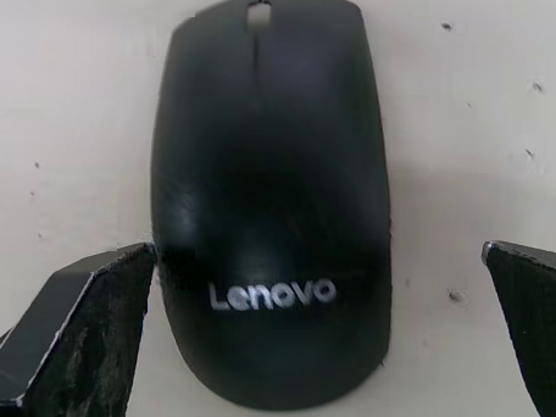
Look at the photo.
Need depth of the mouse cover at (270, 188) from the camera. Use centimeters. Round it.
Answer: approximately 10 cm
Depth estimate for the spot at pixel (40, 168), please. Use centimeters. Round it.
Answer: approximately 14 cm
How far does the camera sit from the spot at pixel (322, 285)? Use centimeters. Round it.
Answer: approximately 10 cm
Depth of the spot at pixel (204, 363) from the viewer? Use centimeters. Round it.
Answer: approximately 10 cm
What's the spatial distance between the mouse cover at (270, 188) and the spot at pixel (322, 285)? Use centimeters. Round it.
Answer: approximately 2 cm
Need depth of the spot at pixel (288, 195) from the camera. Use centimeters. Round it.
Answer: approximately 10 cm
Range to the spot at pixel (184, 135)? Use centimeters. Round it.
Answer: approximately 11 cm
